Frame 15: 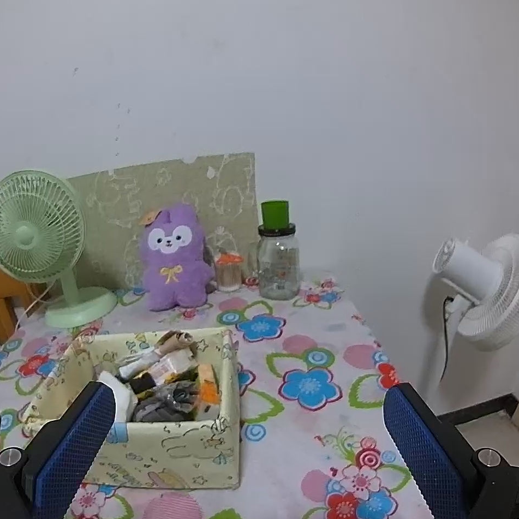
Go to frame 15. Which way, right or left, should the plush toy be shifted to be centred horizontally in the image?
right
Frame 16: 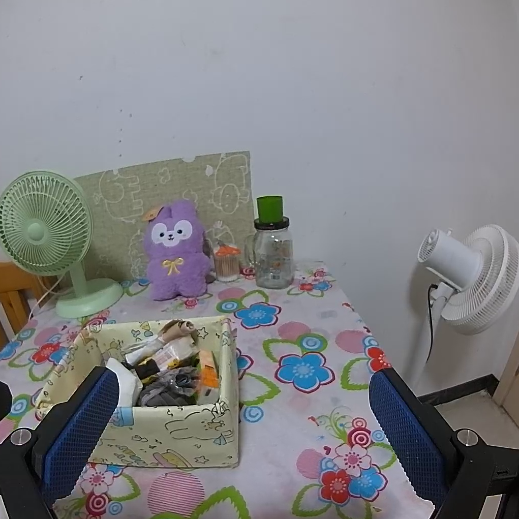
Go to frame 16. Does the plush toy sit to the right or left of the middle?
left
